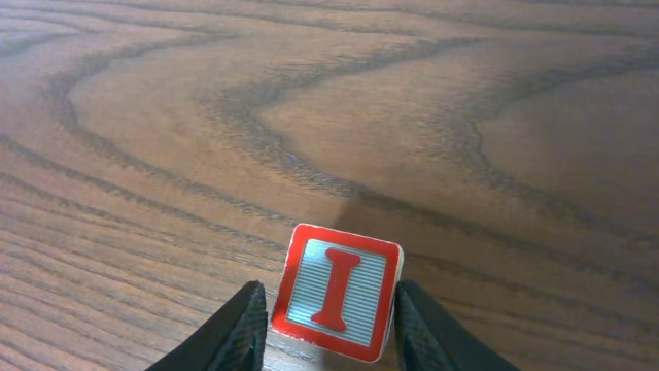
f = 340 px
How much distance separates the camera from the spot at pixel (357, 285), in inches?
3.4 in
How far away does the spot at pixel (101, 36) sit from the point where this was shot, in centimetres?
18.0 cm
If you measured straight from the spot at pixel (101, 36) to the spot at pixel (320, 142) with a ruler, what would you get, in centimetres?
14.5 cm
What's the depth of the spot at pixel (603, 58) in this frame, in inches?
4.6 in
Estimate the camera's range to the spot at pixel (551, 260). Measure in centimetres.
10.3 cm
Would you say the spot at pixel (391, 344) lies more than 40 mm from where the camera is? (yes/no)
yes
